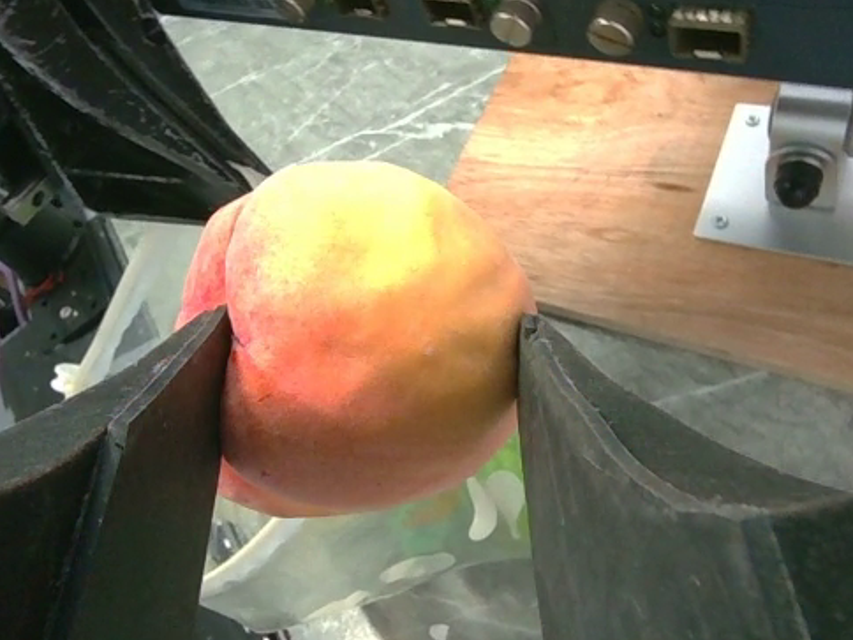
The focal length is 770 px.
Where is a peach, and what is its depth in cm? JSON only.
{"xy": [356, 270], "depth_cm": 12.9}
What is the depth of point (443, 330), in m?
0.13
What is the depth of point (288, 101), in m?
0.67
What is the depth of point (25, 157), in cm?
26.5
